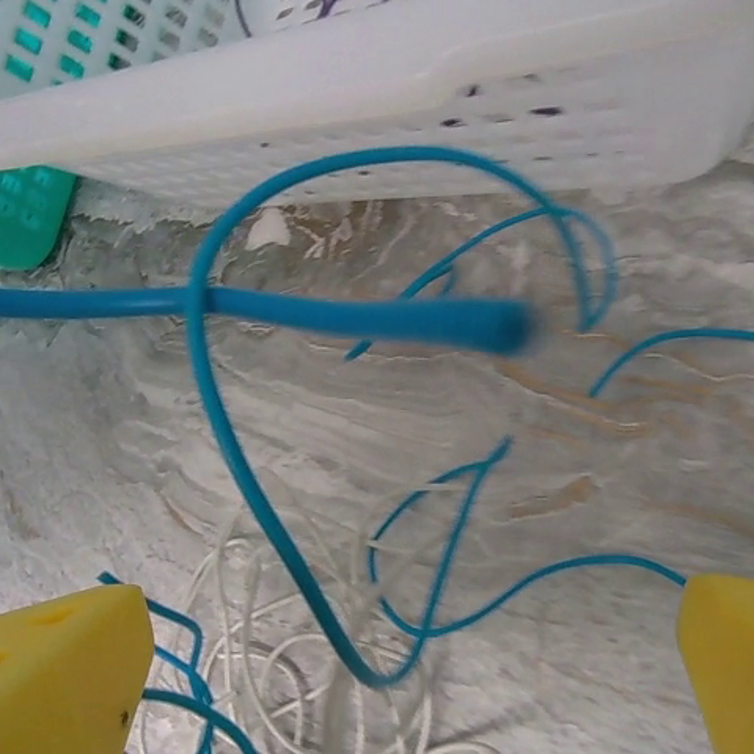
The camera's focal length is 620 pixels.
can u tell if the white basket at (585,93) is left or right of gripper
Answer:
For the white basket at (585,93), it's right.
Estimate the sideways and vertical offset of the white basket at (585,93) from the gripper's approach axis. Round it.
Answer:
Go 3cm right and 7cm up.
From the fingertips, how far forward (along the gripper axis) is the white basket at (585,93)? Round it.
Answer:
Approximately 5cm.
